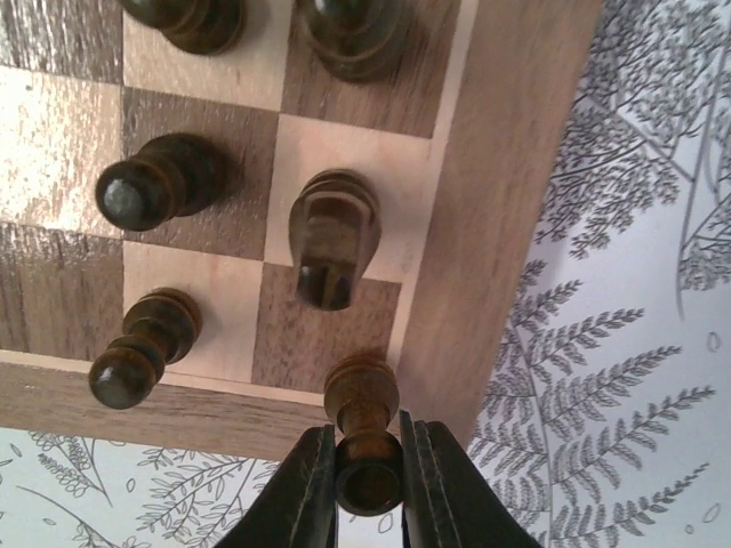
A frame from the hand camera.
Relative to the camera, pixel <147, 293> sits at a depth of eleven centimetres.
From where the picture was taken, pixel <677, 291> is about thirteen centimetres away.
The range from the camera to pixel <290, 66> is nine centimetres.
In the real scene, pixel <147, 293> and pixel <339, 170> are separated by five centimetres, point to point.
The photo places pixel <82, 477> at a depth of sixteen centimetres.
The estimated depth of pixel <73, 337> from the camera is eleven centimetres.
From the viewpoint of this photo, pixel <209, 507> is sixteen centimetres away.
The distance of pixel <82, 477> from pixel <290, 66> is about fifteen centimetres.
